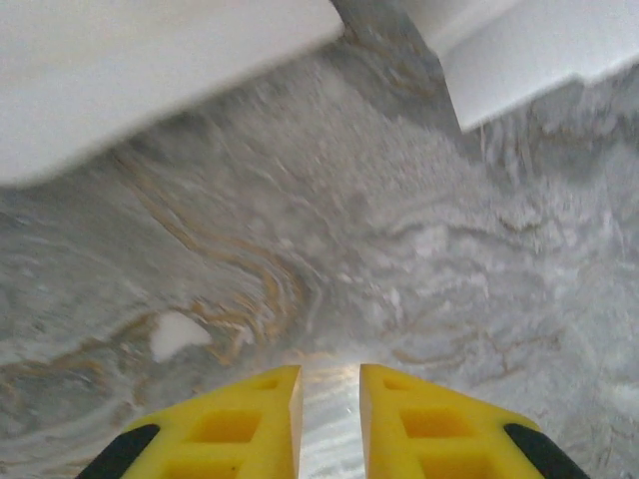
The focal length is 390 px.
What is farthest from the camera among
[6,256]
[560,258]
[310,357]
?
[560,258]

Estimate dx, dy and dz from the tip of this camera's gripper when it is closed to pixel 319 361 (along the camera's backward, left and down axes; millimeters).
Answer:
(-87, 4, 21)

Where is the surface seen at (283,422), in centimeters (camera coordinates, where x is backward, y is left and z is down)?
(-6.5, 0.7, 3.0)

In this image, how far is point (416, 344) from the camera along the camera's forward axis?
0.207 meters

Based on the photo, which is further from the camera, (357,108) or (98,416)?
(357,108)

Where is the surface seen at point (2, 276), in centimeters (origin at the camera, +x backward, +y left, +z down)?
(-12.7, 10.5, 1.2)

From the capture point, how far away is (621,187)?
295mm

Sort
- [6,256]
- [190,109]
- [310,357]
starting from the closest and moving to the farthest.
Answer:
[6,256] < [190,109] < [310,357]

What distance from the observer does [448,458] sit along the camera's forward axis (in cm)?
5.7

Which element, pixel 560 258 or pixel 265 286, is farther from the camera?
pixel 560 258

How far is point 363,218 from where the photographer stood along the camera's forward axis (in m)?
0.190

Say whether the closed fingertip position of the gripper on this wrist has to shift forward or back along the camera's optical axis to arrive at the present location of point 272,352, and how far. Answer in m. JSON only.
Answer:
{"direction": "forward", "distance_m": 0.077}

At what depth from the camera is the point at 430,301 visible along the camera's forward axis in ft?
0.690

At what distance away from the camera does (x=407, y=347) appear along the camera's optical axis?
0.204m

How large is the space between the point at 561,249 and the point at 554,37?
164mm

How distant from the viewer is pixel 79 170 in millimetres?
136

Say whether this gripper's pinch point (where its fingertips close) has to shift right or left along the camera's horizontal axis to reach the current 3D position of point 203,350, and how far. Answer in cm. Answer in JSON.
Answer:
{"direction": "left", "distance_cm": 5.0}

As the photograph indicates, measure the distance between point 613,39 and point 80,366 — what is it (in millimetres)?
215

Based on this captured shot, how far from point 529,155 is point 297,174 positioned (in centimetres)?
16.1

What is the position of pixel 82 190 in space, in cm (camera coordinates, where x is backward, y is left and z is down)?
(-13.7, 8.5, -1.8)

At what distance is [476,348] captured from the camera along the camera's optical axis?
227mm

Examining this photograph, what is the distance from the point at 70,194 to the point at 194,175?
0.043 m

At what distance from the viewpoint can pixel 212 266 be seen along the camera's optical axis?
15.8 centimetres

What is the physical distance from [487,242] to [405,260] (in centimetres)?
6.1

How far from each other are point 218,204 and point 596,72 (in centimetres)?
14.8

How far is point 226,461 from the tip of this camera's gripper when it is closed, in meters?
0.039

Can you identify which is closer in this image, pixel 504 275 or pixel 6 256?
pixel 6 256
